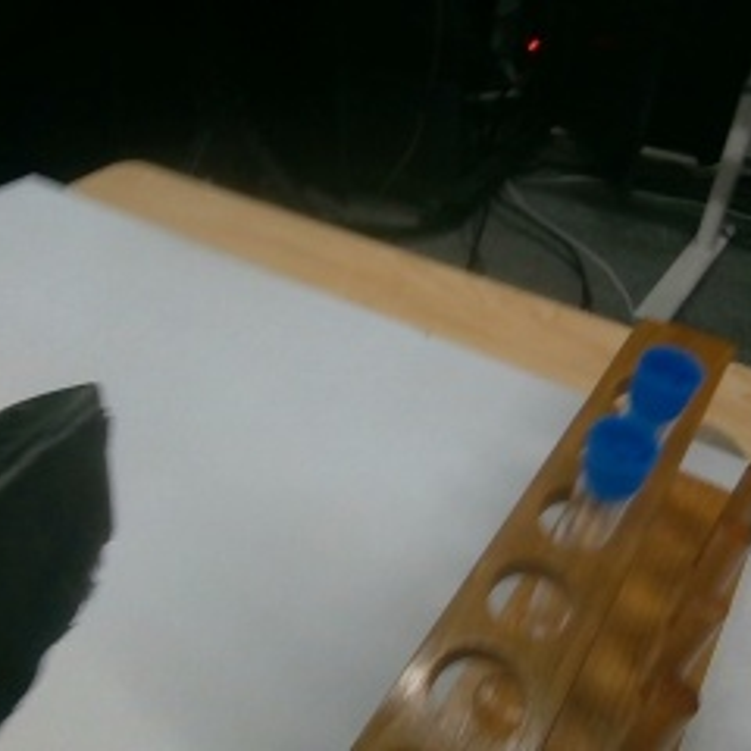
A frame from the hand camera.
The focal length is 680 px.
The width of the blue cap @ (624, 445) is 1.6 cm.
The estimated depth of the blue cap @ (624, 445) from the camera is 16.4 cm.
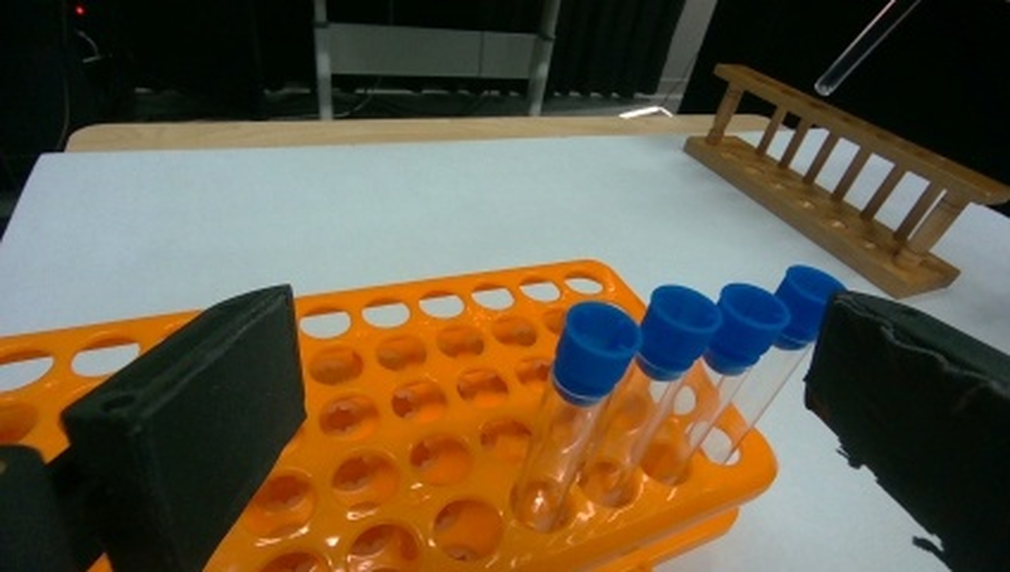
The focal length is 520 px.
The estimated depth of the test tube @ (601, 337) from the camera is 11.1 cm.
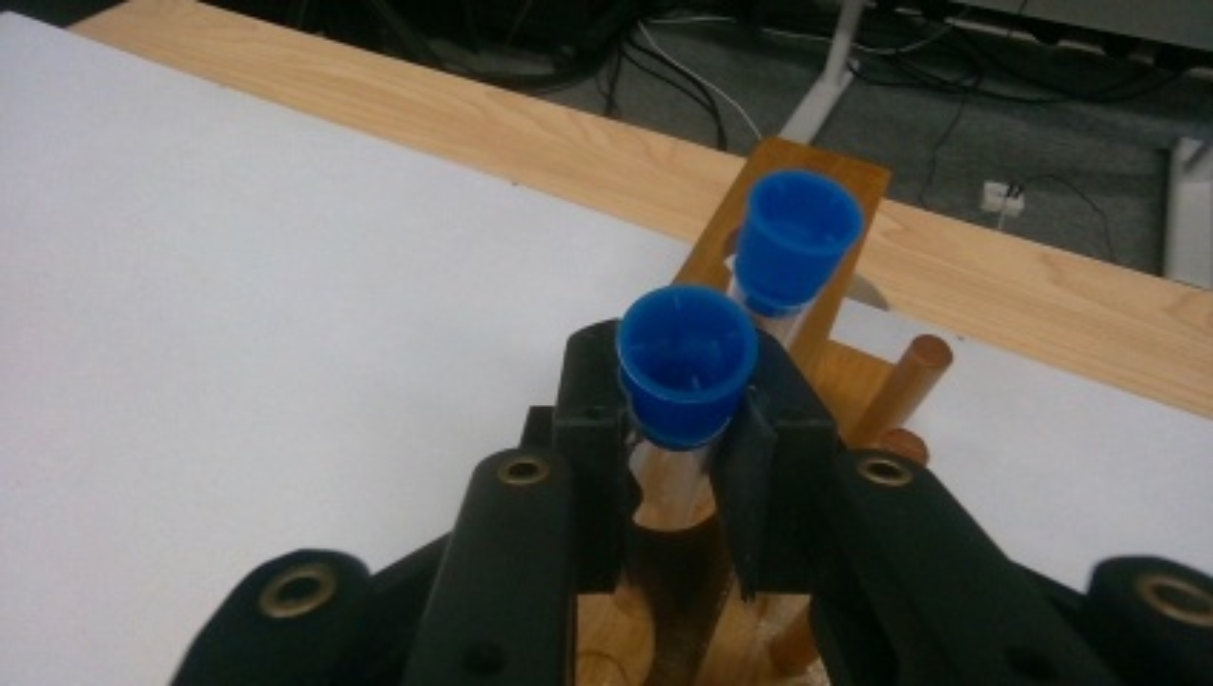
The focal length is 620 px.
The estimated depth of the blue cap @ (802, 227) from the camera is 9.0 cm.
